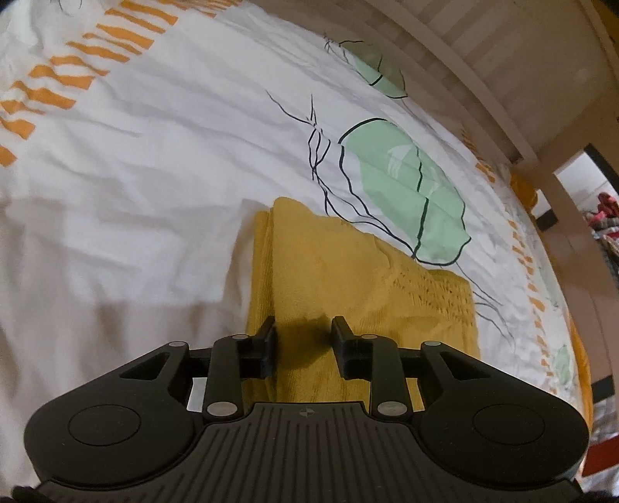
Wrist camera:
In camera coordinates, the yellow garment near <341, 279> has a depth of 172mm.
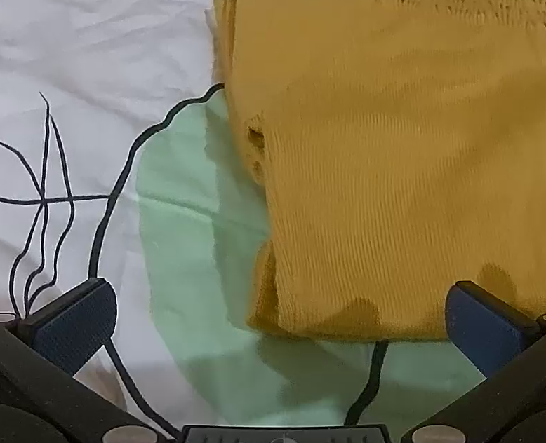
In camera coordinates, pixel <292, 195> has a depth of 195mm.
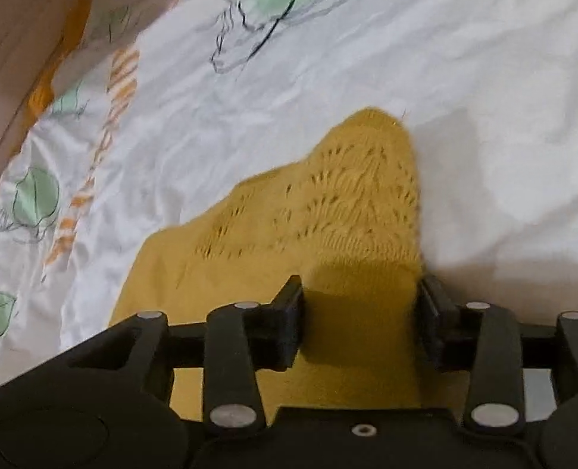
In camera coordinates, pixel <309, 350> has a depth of 124mm.
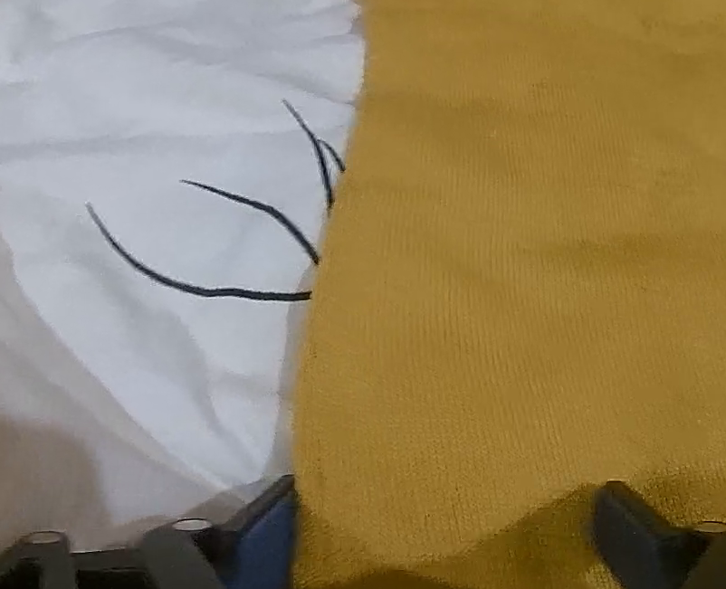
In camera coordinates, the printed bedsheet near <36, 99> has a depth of 205mm.
